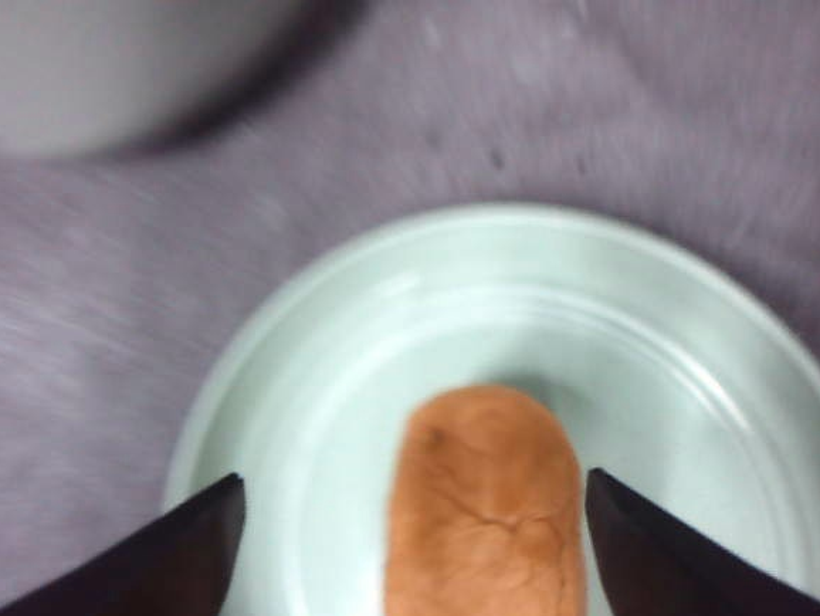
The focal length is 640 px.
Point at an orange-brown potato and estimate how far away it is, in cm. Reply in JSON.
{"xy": [485, 575], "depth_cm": 14.5}
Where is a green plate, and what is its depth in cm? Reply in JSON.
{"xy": [678, 386], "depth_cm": 18.1}
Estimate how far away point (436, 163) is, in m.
0.226
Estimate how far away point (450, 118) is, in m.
0.227
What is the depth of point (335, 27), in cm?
24.8
